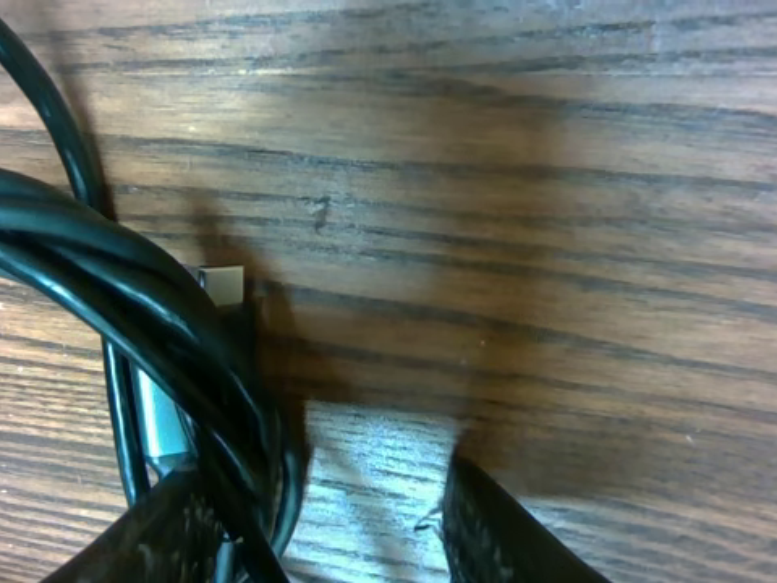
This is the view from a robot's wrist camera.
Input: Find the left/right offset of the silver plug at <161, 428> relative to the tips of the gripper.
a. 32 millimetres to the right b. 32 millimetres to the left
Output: b.
